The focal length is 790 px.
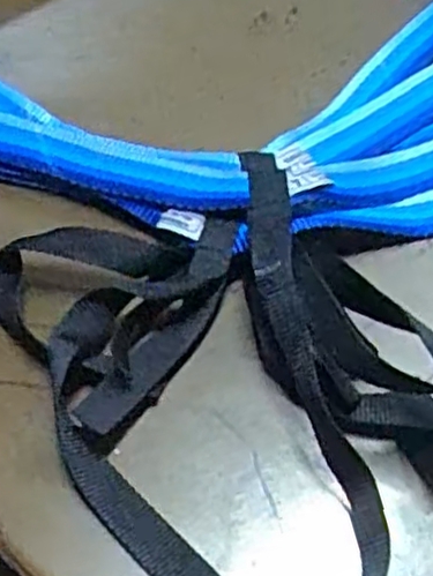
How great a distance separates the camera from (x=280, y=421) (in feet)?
0.960

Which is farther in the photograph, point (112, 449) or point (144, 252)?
point (144, 252)

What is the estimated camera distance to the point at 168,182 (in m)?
0.351

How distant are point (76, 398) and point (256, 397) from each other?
6.8cm

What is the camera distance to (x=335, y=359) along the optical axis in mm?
291

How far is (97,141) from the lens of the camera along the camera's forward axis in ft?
1.230

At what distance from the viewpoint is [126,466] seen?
0.936 ft

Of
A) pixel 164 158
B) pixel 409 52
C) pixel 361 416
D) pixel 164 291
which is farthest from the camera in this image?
pixel 409 52

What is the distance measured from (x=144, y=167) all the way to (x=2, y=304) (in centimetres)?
8.8

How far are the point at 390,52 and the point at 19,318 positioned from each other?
9.23 inches

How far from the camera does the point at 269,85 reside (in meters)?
0.527

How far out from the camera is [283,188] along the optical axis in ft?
1.110

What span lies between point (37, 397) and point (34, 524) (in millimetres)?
50

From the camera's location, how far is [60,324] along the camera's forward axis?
1.012ft

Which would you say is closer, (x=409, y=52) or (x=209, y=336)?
(x=209, y=336)

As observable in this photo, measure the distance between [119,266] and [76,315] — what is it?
0.031 meters

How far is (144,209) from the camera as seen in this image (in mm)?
352

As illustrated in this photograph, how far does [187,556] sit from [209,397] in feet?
0.210

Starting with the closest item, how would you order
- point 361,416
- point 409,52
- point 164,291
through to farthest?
1. point 361,416
2. point 164,291
3. point 409,52

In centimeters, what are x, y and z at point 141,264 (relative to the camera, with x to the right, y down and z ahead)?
(-3.1, -0.9, 32.8)

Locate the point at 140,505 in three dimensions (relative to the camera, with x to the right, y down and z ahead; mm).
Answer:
(-27, 77, 275)

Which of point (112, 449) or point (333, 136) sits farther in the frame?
point (333, 136)

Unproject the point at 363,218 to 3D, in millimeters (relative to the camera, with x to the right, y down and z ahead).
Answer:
(63, -29, 342)
